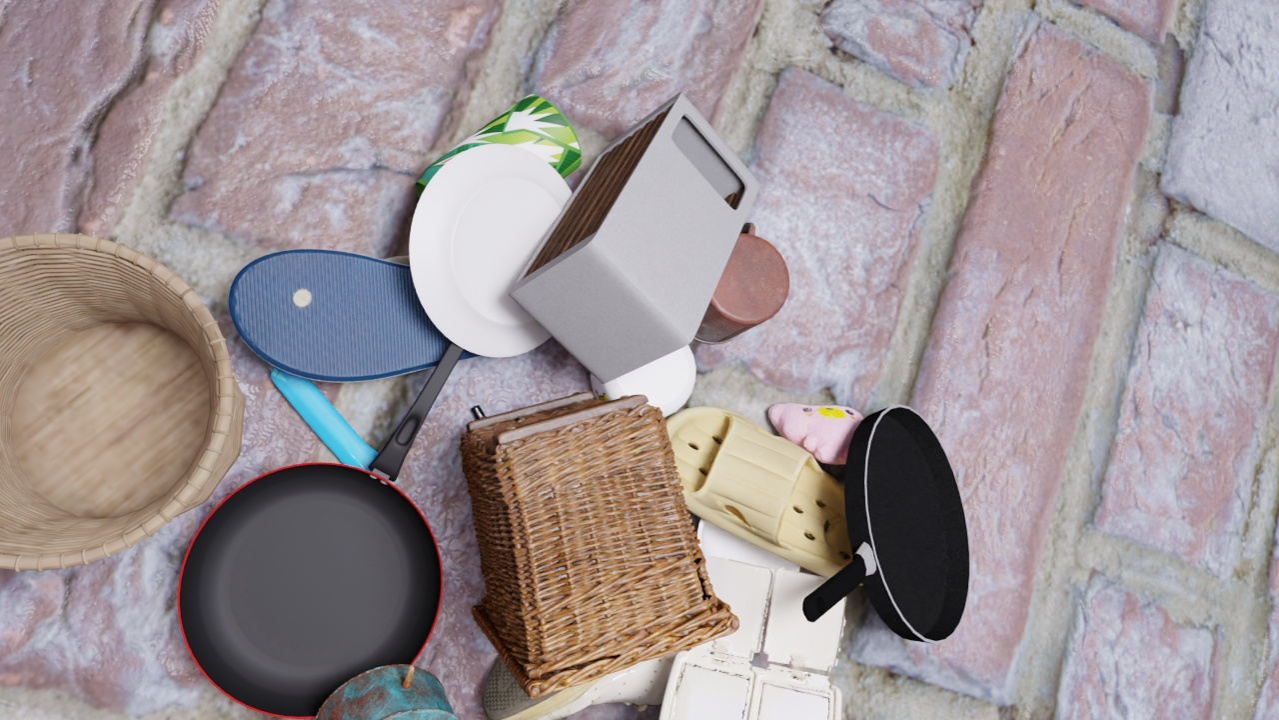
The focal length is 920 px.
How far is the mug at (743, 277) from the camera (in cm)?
89.9
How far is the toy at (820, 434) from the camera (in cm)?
91.4
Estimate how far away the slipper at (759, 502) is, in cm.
86.0
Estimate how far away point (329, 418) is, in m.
0.82
